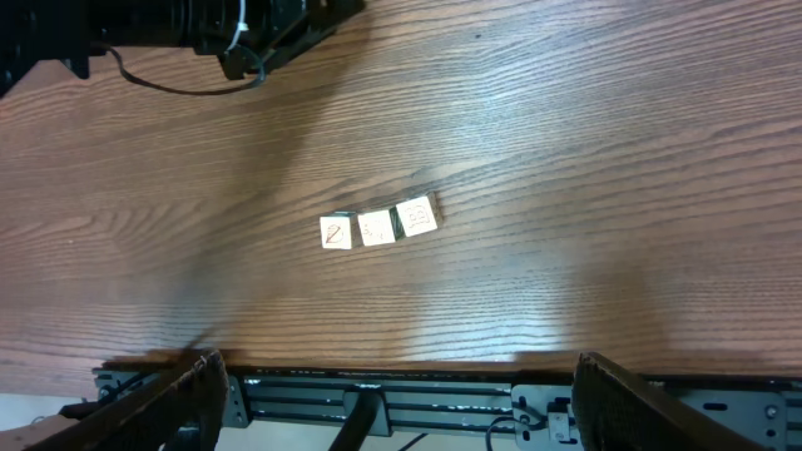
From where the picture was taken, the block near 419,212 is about 35.3 centimeters away.
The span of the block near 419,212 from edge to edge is 3.4 centimeters.
